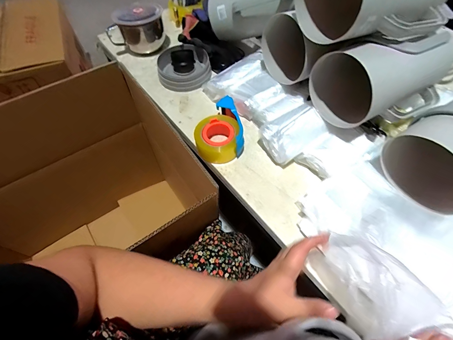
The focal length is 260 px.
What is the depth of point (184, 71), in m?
0.72
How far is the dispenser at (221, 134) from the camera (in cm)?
62.8
